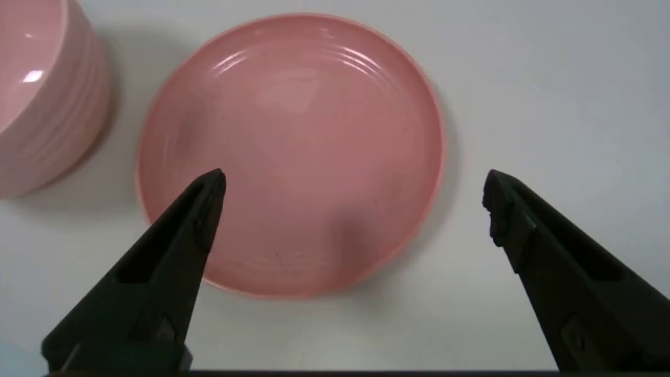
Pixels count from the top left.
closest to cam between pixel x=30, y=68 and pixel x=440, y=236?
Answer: Pixel x=440, y=236
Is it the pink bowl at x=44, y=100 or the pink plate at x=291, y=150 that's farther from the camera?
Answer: The pink plate
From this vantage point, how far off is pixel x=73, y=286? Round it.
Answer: Approximately 19 centimeters
